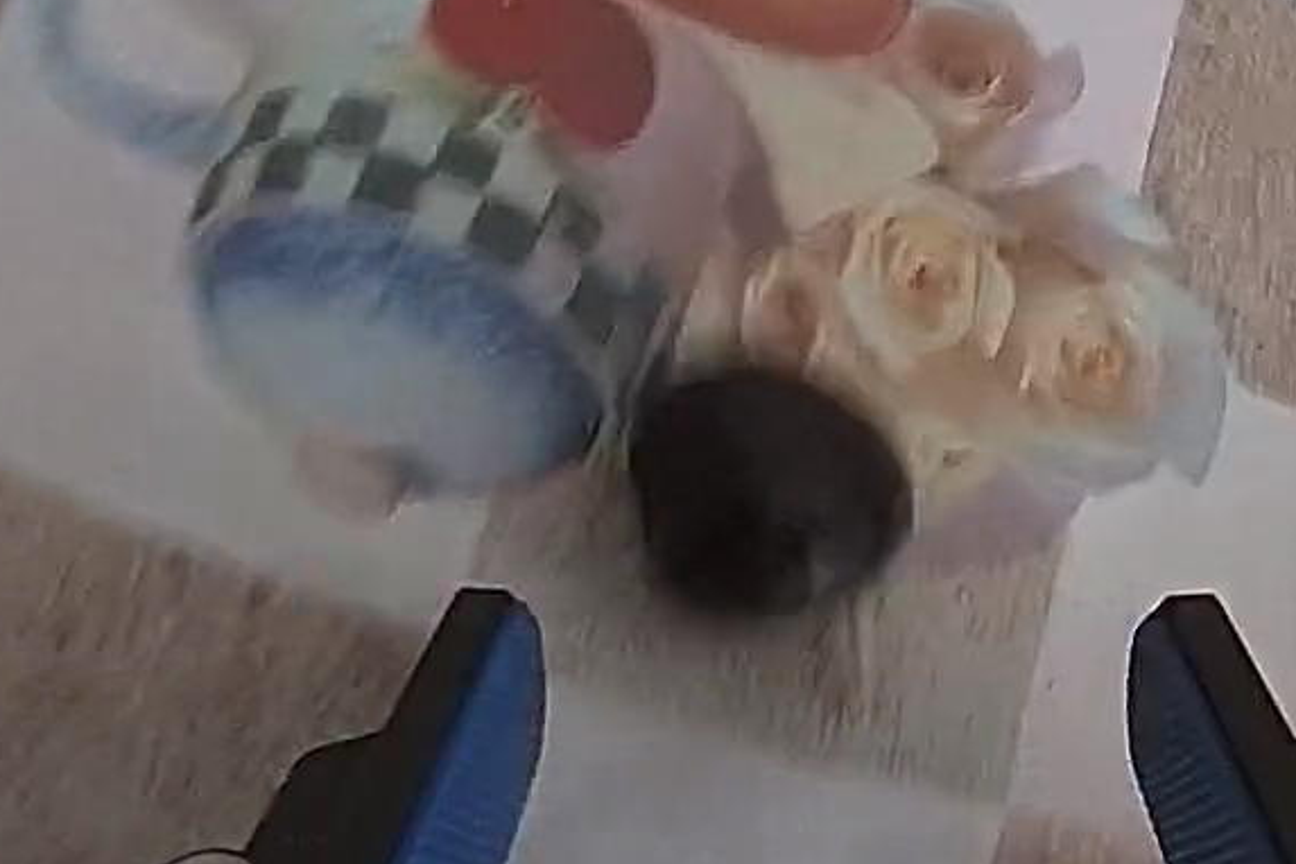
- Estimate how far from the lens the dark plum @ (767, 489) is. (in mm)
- about 134 mm
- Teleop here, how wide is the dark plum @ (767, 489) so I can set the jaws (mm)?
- about 29 mm
